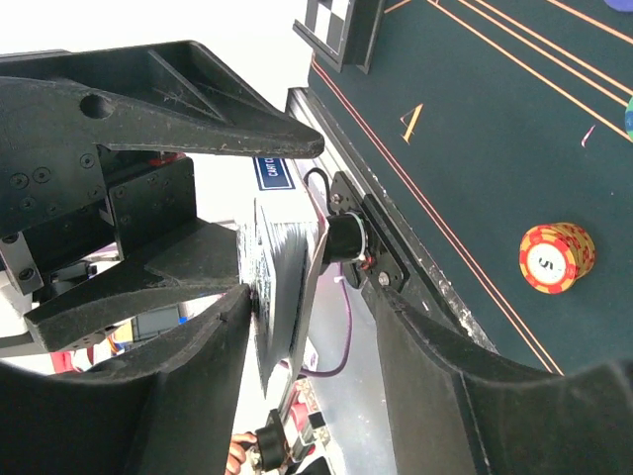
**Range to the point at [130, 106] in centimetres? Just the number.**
12.7

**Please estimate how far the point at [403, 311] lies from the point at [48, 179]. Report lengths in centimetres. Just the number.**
13.8

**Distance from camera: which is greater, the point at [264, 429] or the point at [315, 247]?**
point at [264, 429]

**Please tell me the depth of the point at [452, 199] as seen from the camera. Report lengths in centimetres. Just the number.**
36.3

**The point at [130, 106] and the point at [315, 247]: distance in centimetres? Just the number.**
7.7

